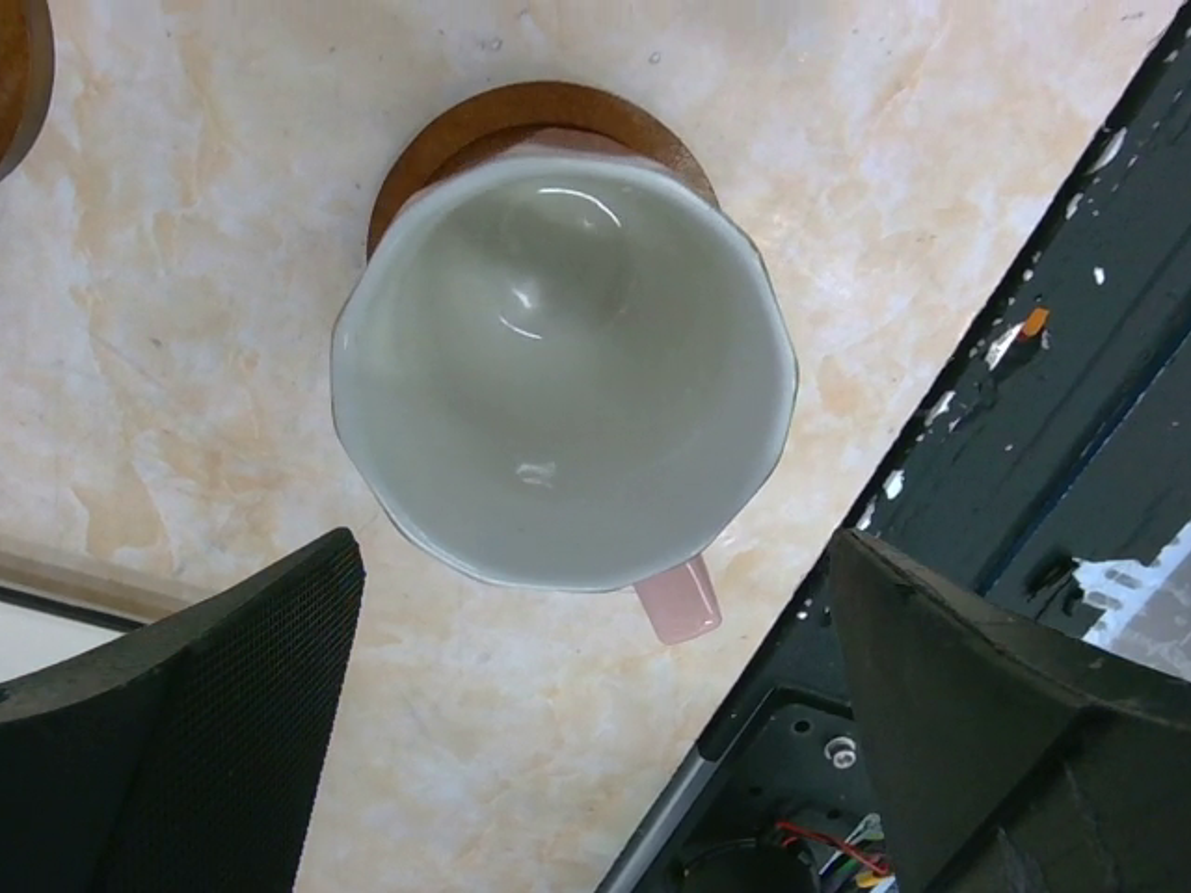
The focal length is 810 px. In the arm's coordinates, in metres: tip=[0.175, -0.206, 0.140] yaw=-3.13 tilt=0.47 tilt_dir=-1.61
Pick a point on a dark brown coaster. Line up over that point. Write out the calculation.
Dark brown coaster: pixel (518, 110)
Where the gripper would land: (591, 508)
Offset right in the picture ~ -0.019 m
Offset up in the picture ~ 0.074 m
Picture right, in the arm's axes = (cos(yaw), sin(yaw)) = (cos(-3.13), sin(-3.13)) = (-1.000, -0.012)
Picture up, in the arm's axes = (-sin(yaw), cos(yaw)) = (0.012, -1.000)
Move = offset right * picture right + offset up * picture up = -0.019 * (-1.000, -0.012) + 0.074 * (0.012, -1.000) = (0.020, -0.074) m
Goal = tip + move = (0.175, -0.206) + (0.020, -0.074) = (0.195, -0.280) m
Distance to move = sqrt(0.020**2 + (-0.074)**2) = 0.077 m
Already lined up (within 0.02 m)? 0.077 >= 0.02, so no
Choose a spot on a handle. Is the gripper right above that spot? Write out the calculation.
Handle: pixel (676, 594)
Where the gripper would land: (591, 508)
Offset right in the picture ~ 0.035 m
Offset up in the picture ~ -0.095 m
Picture right, in the arm's axes = (cos(yaw), sin(yaw)) = (cos(-3.13), sin(-3.13)) = (-1.000, -0.012)
Picture up, in the arm's axes = (-sin(yaw), cos(yaw)) = (0.012, -1.000)
Move = offset right * picture right + offset up * picture up = 0.035 * (-1.000, -0.012) + (-0.095) * (0.012, -1.000) = (-0.036, 0.095) m
Goal = tip + move = (0.175, -0.206) + (-0.036, 0.095) = (0.139, -0.111) m
Distance to move = sqrt((-0.036)**2 + 0.095**2) = 0.102 m
Lined up (within 0.02 m)? 0.102 >= 0.02, so no
